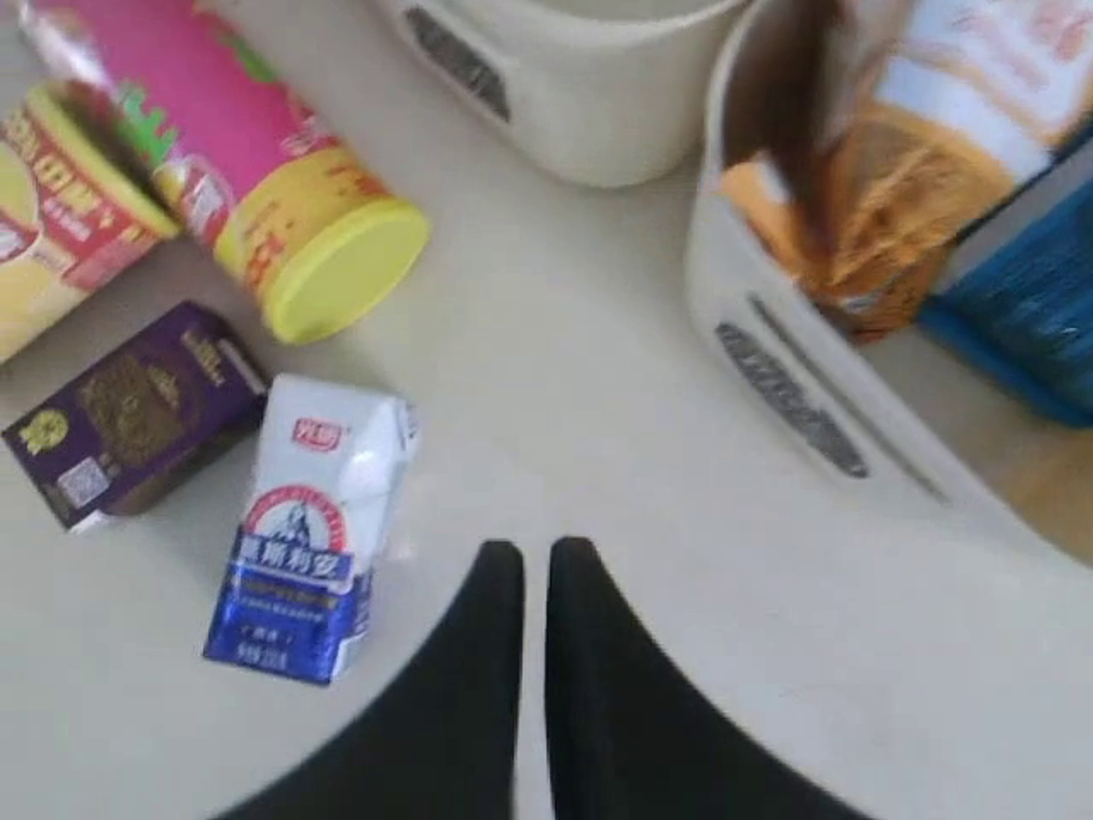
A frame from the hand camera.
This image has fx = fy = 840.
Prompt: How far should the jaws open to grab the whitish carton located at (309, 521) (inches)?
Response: Just about 1.9 inches.

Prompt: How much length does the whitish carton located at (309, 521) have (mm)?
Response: About 97 millimetres.

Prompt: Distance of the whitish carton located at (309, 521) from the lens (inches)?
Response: Close to 11.1 inches.

